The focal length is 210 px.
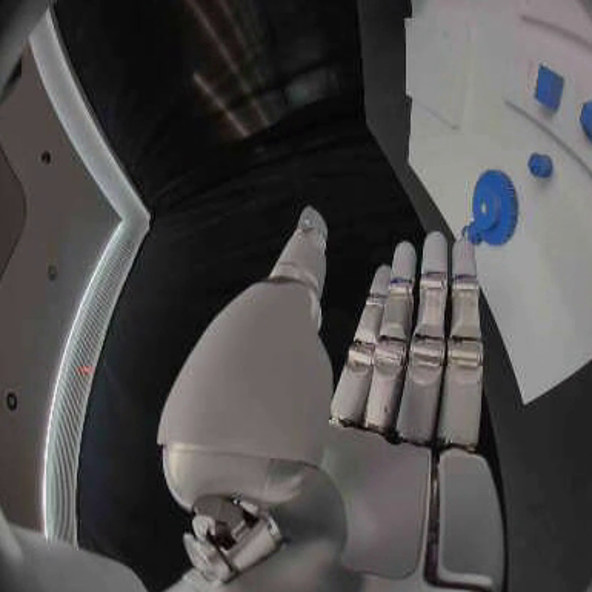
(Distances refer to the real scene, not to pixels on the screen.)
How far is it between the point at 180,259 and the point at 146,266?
38.6cm

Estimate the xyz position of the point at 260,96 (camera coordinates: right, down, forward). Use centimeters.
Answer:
(-23.5, -96.3, 105.0)

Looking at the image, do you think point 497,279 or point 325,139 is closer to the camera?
point 497,279

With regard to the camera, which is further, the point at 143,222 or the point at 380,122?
the point at 143,222

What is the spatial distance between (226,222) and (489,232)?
4.185 ft

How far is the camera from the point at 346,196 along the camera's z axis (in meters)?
1.03

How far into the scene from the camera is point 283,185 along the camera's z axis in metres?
1.22

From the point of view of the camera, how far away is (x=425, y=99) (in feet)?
0.65

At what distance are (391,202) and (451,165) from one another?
839 millimetres

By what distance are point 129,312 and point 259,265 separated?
0.97 m

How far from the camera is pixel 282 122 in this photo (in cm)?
116.9

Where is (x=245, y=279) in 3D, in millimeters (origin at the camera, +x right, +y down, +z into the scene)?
(-236, -64, 957)

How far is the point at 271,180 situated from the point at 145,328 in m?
1.05

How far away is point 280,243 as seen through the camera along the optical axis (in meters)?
0.99

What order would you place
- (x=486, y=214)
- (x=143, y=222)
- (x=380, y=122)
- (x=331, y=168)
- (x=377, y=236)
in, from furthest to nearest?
(x=143, y=222), (x=331, y=168), (x=377, y=236), (x=380, y=122), (x=486, y=214)

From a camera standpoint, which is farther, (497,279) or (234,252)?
(234,252)

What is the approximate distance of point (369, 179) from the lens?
1.05m

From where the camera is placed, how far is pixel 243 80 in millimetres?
978

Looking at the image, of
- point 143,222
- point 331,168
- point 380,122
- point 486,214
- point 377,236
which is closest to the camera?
point 486,214

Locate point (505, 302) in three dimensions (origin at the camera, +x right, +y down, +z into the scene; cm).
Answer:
(19.0, 0.3, 13.0)

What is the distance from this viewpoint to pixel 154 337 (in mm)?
983

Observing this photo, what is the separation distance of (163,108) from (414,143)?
1571 mm

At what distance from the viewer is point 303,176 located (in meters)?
1.21
